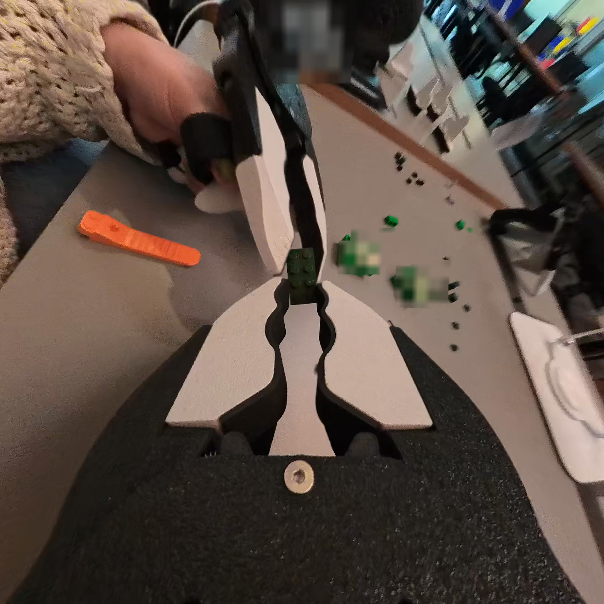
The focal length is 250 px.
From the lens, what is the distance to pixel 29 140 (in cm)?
20.3

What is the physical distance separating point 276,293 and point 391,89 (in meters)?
0.61

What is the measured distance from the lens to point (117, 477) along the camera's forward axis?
0.172ft

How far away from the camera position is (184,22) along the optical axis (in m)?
0.32

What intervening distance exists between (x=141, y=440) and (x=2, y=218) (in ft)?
0.86

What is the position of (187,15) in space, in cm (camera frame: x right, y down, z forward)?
(-14.8, -36.9, 32.7)

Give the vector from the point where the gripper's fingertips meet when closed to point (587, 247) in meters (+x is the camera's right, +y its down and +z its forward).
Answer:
(1.722, -0.318, 1.386)

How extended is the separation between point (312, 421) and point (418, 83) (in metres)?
0.84

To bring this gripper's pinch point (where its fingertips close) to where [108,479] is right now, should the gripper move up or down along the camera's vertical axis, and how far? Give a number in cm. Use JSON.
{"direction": "down", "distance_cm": 4.6}

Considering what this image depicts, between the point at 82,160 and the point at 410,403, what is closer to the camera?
the point at 410,403

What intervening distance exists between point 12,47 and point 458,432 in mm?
283

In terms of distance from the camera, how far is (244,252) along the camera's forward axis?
22.0cm

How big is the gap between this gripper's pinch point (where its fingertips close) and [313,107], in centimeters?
36.6

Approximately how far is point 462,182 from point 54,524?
698 mm

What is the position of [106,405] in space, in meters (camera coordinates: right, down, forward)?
(-0.107, 0.057, 0.139)

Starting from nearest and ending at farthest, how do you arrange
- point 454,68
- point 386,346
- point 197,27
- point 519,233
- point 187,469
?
point 187,469 → point 386,346 → point 197,27 → point 519,233 → point 454,68

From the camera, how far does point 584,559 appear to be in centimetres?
26.4

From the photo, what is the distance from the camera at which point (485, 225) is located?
1.676ft

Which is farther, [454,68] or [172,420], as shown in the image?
[454,68]

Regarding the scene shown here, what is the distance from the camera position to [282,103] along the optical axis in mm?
148

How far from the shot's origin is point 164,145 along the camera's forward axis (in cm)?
17.7

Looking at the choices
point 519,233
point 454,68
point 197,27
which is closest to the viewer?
point 197,27

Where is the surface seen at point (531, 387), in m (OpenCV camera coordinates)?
(0.318, 0.118, 0.351)

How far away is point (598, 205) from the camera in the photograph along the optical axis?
1.42 m

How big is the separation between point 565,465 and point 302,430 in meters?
0.36

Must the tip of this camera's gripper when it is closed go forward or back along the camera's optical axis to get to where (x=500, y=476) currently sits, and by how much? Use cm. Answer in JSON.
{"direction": "back", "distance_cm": 9.0}

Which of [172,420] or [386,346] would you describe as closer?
[172,420]
